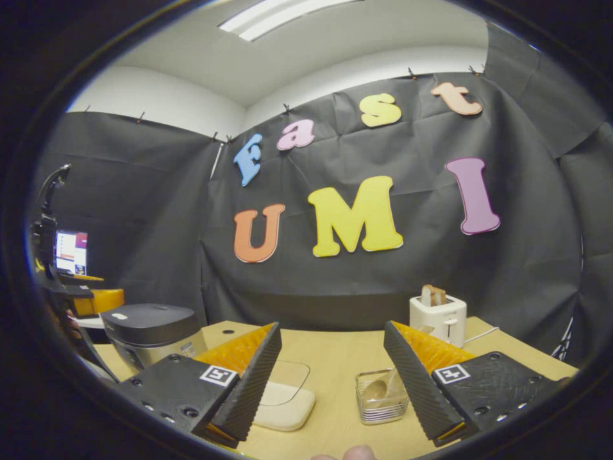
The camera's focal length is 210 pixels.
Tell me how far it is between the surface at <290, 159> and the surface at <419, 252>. 815 mm.
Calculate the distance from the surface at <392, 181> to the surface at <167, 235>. 1233 mm.
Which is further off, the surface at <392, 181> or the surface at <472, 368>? The surface at <392, 181>.
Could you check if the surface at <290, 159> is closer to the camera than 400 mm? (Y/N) N.
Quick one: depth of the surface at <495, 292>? 471 mm.
